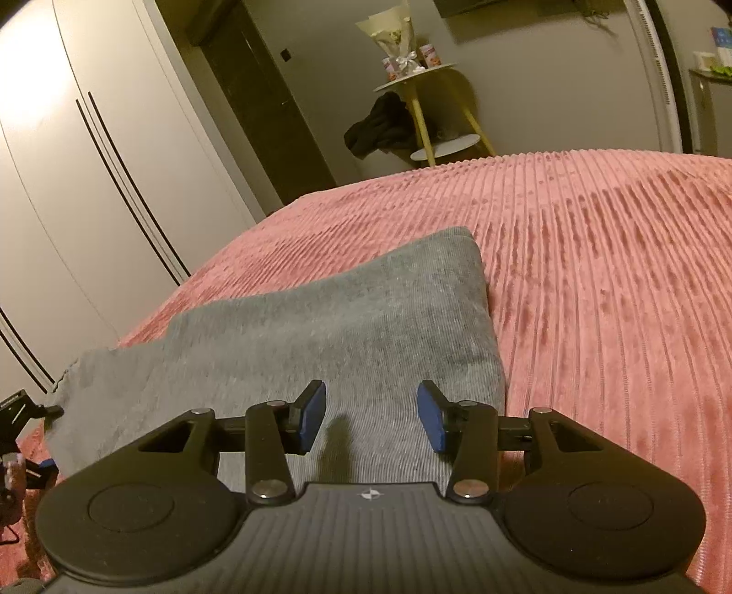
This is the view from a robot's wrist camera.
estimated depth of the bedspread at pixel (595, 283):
0.181 meters
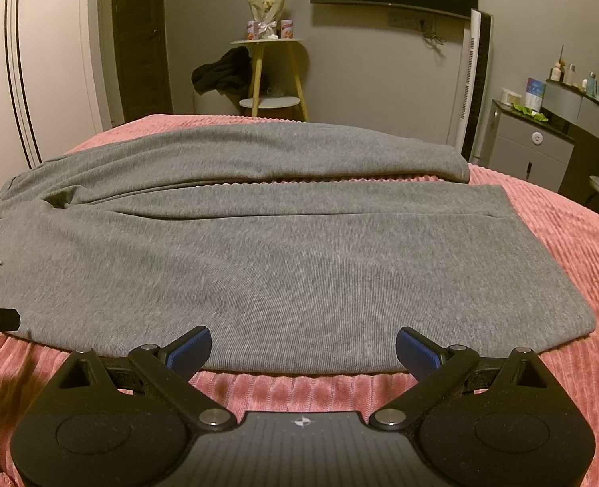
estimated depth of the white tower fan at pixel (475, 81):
1.066 meters
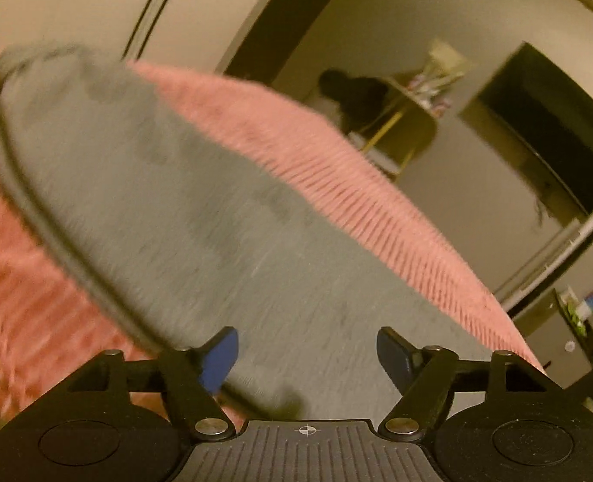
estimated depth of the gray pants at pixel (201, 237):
0.232 meters
